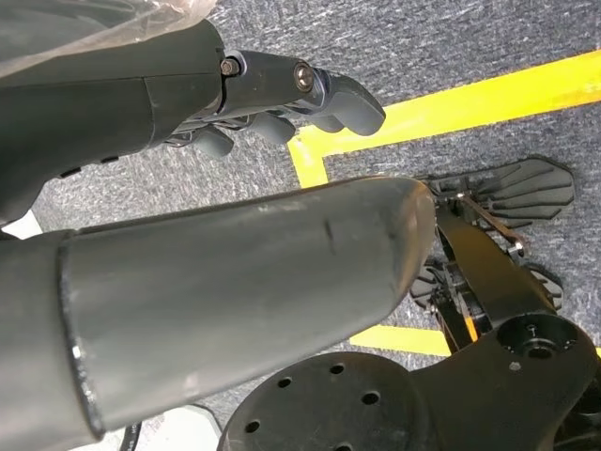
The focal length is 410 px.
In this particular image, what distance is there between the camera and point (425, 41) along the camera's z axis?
1.917 ft

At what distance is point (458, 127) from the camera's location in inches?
24.32

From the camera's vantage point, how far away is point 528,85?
0.553m

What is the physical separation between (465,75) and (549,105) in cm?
11.5

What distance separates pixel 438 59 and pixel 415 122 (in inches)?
3.76

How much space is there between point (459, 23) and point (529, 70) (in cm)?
11.0

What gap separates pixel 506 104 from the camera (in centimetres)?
57.5

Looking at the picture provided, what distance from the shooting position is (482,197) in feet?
2.113

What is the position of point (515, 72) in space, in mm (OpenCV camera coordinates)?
(285, -204, 553)

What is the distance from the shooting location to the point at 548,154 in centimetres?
58.5

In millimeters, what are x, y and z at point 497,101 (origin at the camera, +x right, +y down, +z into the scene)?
(273, -174, 578)

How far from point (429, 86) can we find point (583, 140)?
8.43 inches

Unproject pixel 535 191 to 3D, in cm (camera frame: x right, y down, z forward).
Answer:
(34.1, -5.0, 60.8)

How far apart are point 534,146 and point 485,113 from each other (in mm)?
82

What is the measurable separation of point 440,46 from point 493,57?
7.1cm

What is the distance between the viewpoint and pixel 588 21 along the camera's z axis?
0.497 m

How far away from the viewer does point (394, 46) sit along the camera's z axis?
608 mm

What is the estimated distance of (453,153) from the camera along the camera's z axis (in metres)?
0.641
